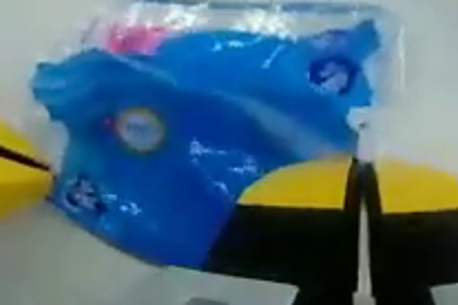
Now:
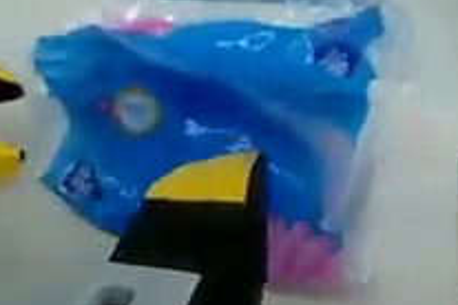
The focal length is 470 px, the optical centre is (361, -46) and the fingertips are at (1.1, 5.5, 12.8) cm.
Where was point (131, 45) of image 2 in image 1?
[136, 64]
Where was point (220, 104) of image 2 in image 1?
[223, 125]
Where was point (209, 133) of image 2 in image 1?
[211, 154]
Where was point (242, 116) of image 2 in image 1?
[245, 135]
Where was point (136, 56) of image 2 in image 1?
[141, 75]
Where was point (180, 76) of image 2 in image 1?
[185, 95]
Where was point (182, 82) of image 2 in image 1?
[187, 102]
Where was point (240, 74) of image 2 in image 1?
[243, 93]
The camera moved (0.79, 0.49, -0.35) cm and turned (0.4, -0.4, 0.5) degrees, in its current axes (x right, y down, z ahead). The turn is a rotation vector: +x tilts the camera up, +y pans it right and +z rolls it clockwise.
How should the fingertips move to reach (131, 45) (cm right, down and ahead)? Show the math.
Match in image 1: (136, 64)
Lens distortion: too large to triangulate
Depth by eye ≈ 14.5 cm
Right of the camera ≈ -7.8 cm
Down from the camera ≈ 3.1 cm
Offset = (right, down, depth) - fingertips = (-7.8, 3.1, 14.5) - (1.1, 5.5, 12.8) = (-8.9, -2.4, 1.7) cm
Would closing now pinch that exact spot? no
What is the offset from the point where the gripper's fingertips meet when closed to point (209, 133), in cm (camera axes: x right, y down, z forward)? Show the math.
Match in image 1: (211, 154)
Lens distortion: too large to triangulate
Depth by eye ≈ 14.2 cm
Right of the camera ≈ -5.0 cm
Down from the camera ≈ 6.0 cm
Offset = (right, down, depth) - fingertips = (-5.0, 6.0, 14.2) - (1.1, 5.5, 12.8) = (-6.1, 0.5, 1.4) cm
Would closing now pinch that exact spot? no
